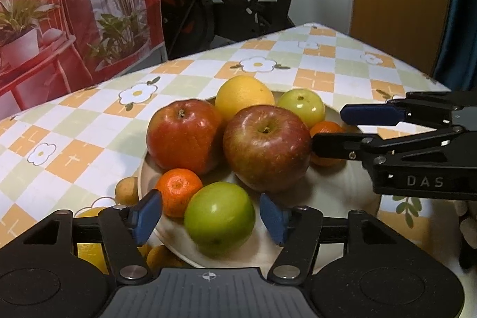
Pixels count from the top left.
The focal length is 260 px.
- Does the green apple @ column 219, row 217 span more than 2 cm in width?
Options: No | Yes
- Yes
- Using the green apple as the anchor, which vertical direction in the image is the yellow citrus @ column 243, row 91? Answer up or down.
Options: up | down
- up
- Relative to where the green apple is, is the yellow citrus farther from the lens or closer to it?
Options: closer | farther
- farther
